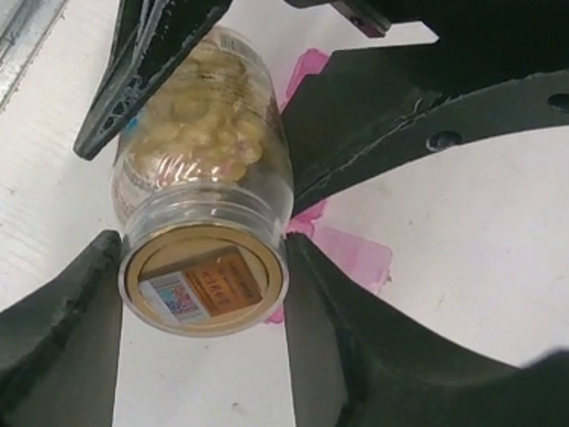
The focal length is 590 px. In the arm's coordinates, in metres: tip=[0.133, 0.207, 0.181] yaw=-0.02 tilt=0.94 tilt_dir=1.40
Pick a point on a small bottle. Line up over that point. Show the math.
Small bottle: at (202, 173)
Going straight down, the gripper lands at: (147, 224)
Error right in the image ≈ -0.003 m
Error up in the image ≈ 0.018 m
Image right, in the arm's axes = (cos(yaw), sin(yaw)) = (cos(-0.02), sin(-0.02)) = (1.000, -0.020)
Image up, in the arm's axes = (-sin(yaw), cos(yaw)) = (0.020, 1.000)
Move = error right × image right + error up × image up = -0.003 × (1.000, -0.020) + 0.018 × (0.020, 1.000) = (-0.003, 0.018) m
Target = tip + move = (0.133, 0.207) + (-0.003, 0.018) = (0.130, 0.225) m
Distance to move = √((-0.003)² + 0.018²) = 0.018 m
Lined up to begin with (within 0.02 m)? 0.018 < 0.02, so yes
